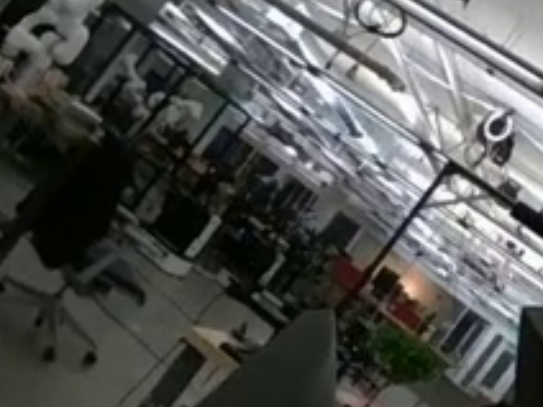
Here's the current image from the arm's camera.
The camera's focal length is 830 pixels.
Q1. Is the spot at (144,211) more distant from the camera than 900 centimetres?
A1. no

